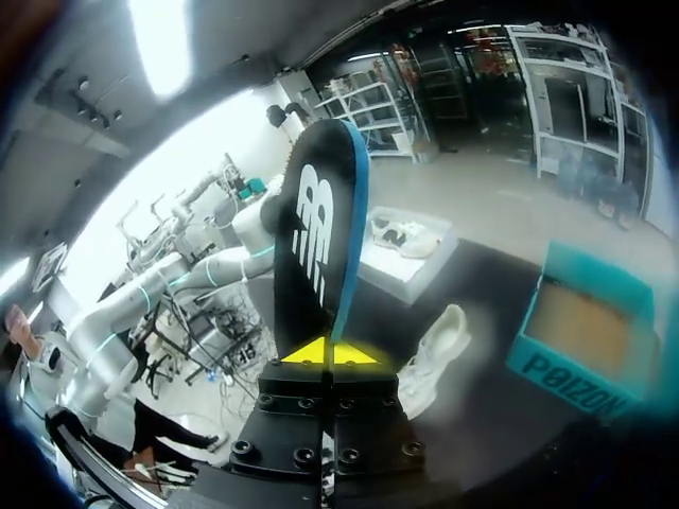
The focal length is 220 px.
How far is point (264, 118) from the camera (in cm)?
400.7
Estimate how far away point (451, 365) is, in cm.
43.1
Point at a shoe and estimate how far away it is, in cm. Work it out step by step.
Pixel: (411, 239)
Opposite edges: (403, 256), (406, 223)
Size in the image = sqrt((406 - 403)^2 + (256 - 223)^2) = 33 px
Actual size ≈ 11.6 cm
Distance = focal length * actual size / size in the image = 220 * 11.6 / 33 = 77.3 cm
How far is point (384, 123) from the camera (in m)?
3.33
